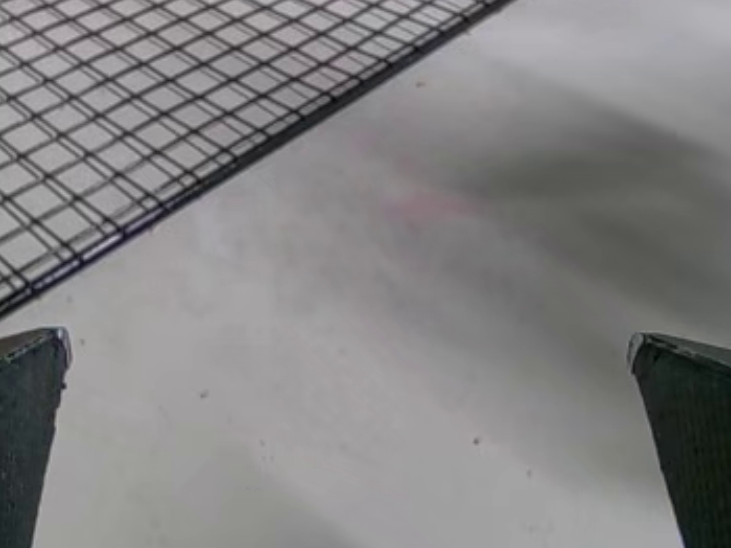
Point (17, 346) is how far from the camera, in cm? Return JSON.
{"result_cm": 8.7}
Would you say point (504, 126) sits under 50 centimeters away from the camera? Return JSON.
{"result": true}
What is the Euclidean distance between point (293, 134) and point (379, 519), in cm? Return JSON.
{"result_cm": 12.1}
